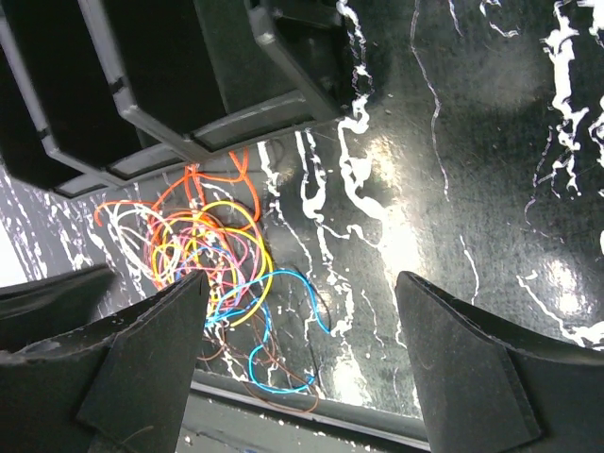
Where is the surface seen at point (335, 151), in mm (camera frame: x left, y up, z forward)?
(-20, 53, 250)

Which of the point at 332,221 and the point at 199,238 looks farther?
the point at 199,238

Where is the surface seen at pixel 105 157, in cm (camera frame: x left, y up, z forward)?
(17.5, 6.4, 31.9)

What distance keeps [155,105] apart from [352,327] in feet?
0.697

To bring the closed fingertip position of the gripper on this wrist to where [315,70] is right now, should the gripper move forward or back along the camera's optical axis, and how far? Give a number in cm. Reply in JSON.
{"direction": "forward", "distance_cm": 4.6}

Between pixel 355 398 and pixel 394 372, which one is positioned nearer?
pixel 394 372

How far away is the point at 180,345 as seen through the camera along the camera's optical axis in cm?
11.6

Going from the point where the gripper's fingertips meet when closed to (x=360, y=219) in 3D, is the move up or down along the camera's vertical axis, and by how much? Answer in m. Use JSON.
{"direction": "up", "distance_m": 0.027}

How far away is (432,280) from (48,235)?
57.0 centimetres

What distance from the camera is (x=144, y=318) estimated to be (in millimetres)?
94

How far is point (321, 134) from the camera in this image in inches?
9.88

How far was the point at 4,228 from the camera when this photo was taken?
0.653 meters

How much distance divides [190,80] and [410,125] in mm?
151

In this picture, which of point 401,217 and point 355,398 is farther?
point 355,398

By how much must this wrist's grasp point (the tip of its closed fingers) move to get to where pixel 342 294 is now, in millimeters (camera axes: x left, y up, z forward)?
(-30, -31, 138)

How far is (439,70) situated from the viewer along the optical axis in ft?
0.655

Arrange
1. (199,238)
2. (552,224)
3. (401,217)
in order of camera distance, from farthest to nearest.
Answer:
(199,238) > (401,217) > (552,224)

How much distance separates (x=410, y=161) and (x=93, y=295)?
0.233m

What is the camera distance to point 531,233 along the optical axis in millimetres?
201

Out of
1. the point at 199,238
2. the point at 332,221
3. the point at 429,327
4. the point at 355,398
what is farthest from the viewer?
the point at 199,238

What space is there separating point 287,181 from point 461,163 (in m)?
0.124

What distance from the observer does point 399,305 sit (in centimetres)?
14.5

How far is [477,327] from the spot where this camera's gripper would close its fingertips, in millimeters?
75

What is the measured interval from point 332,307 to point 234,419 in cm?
23.5

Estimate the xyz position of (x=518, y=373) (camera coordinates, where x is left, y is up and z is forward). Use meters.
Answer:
(-0.037, -0.025, 0.064)

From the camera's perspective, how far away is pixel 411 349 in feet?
0.424

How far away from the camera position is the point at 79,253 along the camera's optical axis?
1.695 feet
